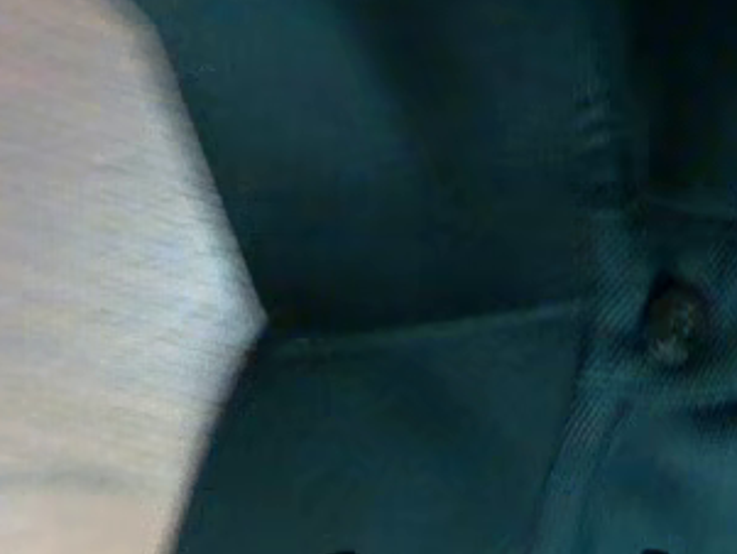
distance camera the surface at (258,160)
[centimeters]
The camera is 14.0 cm from the surface at (258,160).
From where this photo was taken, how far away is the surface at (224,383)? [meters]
0.161 m.
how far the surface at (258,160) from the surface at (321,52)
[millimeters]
About 22 mm, straight-line.
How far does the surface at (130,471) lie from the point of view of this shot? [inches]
Approximately 6.9 in.
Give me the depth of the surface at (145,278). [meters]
Estimated at 0.153 m.
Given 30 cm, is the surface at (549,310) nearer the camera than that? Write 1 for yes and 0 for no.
1
